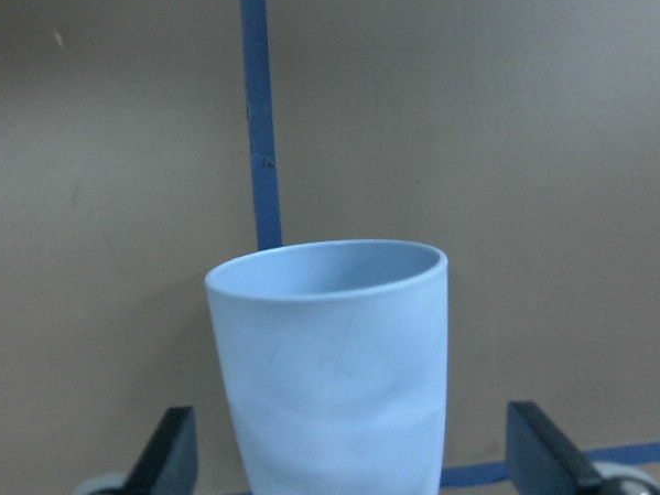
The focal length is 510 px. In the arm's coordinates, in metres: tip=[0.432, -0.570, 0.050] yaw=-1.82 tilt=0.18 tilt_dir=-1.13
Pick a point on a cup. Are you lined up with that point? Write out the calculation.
Cup: at (331, 329)
Where the gripper would land: (347, 414)
Error right in the picture ~ -0.005 m
Error up in the picture ~ 0.028 m
Picture right, in the arm's axes = (cos(yaw), sin(yaw)) = (cos(-1.82), sin(-1.82)) = (-0.247, -0.969)
Picture up, in the arm's axes = (-sin(yaw), cos(yaw)) = (0.969, -0.247)
Move = error right * picture right + error up * picture up = -0.005 * (-0.247, -0.969) + 0.028 * (0.969, -0.247) = (0.028, -0.002) m
Target = tip + move = (0.432, -0.570) + (0.028, -0.002) = (0.460, -0.572) m
Distance to move = sqrt(0.028**2 + (-0.002)**2) = 0.028 m
Lined up (within 0.02 m)? 0.028 >= 0.02, so no
